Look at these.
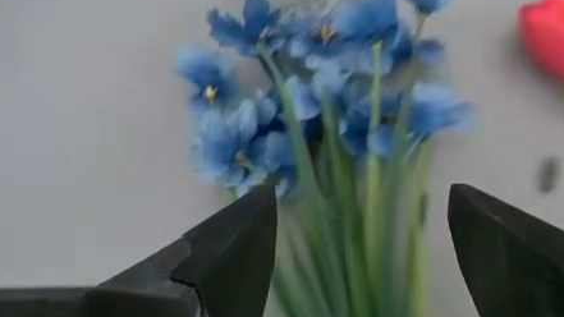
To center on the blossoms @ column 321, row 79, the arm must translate left.
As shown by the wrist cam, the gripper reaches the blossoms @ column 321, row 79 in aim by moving up.
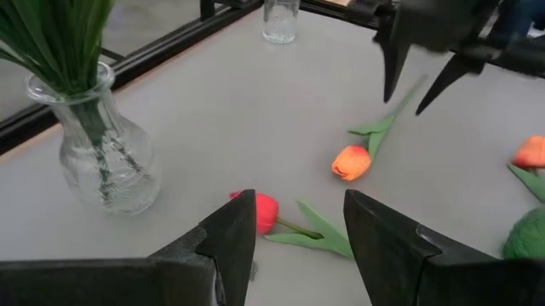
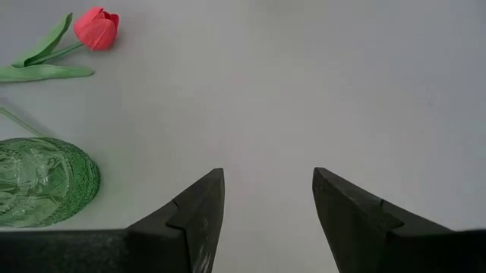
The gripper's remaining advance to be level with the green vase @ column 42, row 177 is 0.060 metres.
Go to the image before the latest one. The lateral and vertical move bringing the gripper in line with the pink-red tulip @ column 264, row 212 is 0.020 metres to the left and 0.077 metres down.
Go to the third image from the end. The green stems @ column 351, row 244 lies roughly 0.060 metres from the fingertips.
